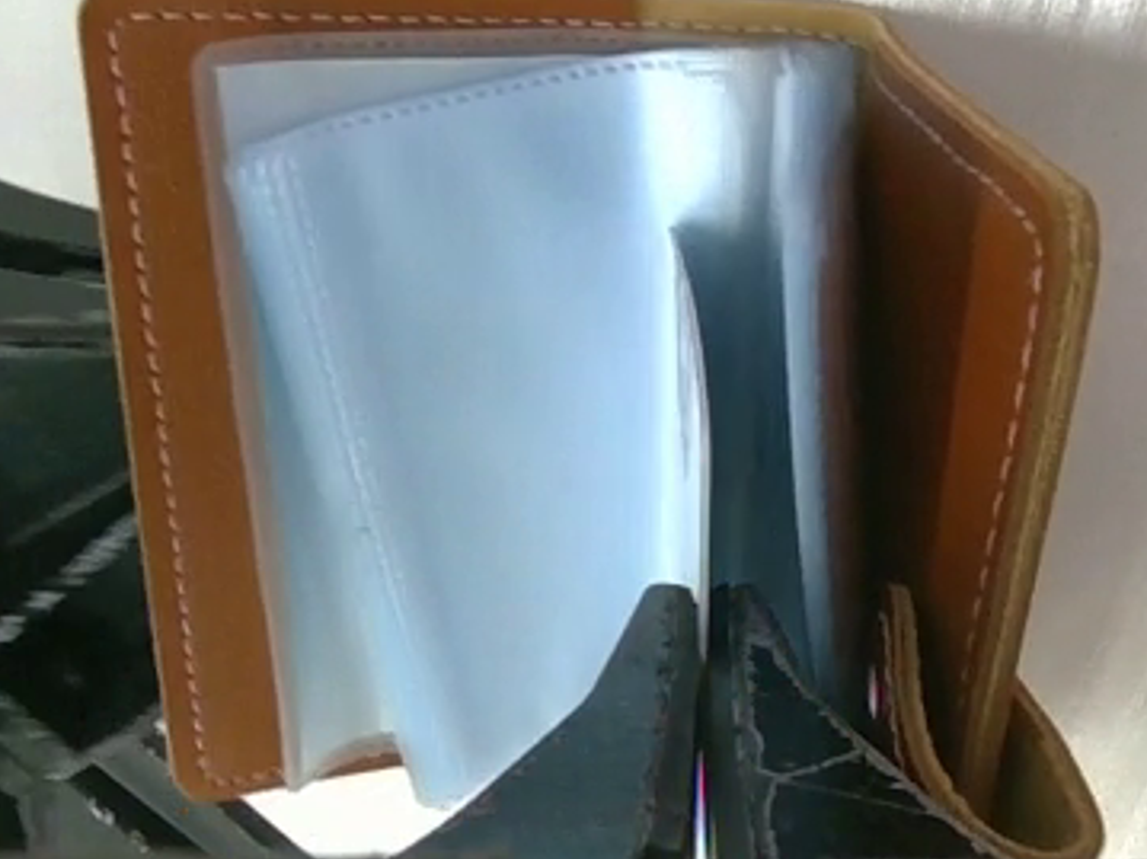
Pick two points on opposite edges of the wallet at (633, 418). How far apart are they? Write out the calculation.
Physical size ≈ 9.7 cm
Opposite edges: (126, 402), (1064, 433)
Size in pixels = √((1064 - 126)² + (433 - 402)²) = 939 px
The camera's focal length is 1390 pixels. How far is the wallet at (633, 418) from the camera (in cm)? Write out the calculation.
Depth = focal length · physical size / size in pixels = 1390 · 9.7 / 939 = 14.4 cm
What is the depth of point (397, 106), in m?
0.135
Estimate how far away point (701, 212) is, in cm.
13.9
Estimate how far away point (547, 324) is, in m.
0.146
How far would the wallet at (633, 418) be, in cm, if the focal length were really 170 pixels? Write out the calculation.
Depth = focal length · physical size / size in pixels = 170 · 9.7 / 939 = 1.8 cm
